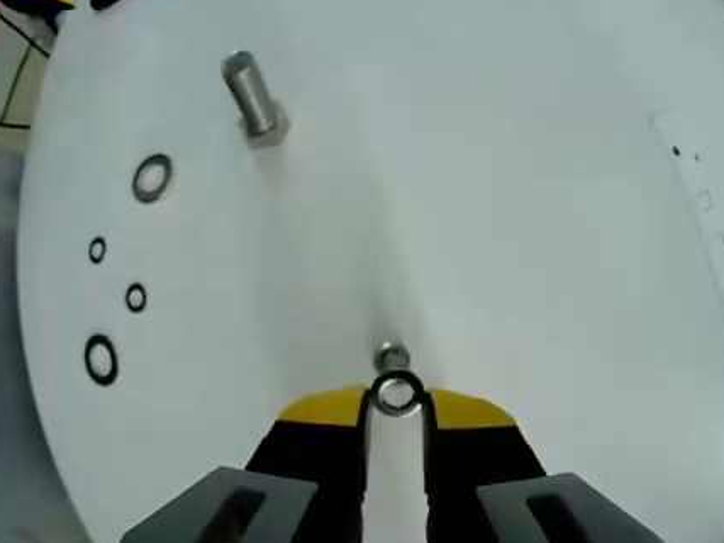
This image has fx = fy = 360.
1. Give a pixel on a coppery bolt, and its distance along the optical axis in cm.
No coppery bolt in this image
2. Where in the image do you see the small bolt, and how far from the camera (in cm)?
<390, 360>, 19.0 centimetres
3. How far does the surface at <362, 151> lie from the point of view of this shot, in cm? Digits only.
21.2
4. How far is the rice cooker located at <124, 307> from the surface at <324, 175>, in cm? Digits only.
Not visible
